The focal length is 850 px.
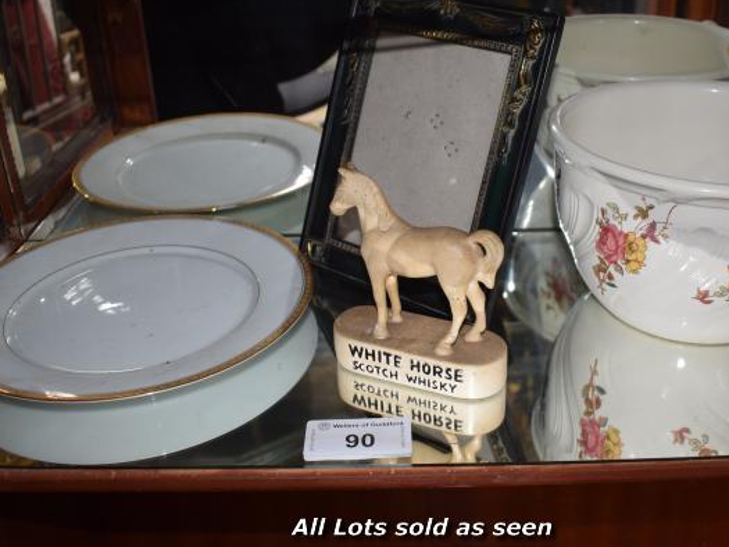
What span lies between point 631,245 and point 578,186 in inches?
1.8

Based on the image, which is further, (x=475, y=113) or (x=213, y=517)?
(x=213, y=517)

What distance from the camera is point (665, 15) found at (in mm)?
713

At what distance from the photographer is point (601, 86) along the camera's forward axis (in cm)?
54

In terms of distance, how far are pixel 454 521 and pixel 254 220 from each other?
1.18 feet

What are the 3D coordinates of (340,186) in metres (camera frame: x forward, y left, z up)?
(0.49, 0.01, 0.05)

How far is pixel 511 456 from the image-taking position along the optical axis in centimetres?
47

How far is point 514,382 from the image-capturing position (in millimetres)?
523

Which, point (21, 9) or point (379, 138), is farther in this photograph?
point (21, 9)

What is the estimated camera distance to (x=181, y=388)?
470mm

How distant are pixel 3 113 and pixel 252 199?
196mm

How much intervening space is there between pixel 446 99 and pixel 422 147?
4 centimetres

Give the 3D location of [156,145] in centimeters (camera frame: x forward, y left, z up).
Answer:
(77, 18, 11)

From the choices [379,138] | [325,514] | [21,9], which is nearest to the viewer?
[379,138]

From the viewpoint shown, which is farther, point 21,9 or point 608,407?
point 21,9

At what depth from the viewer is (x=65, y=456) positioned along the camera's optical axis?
0.48 metres

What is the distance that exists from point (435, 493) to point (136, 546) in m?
0.29

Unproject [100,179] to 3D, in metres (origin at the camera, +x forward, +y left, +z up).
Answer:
(0.71, 0.22, 0.08)

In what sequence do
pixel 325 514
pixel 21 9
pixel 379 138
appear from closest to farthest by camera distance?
pixel 379 138
pixel 21 9
pixel 325 514

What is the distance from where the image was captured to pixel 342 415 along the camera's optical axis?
19.9 inches

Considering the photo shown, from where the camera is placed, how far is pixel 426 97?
1.79 ft

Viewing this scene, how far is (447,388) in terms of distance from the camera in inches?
19.7

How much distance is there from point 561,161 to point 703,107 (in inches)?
5.5
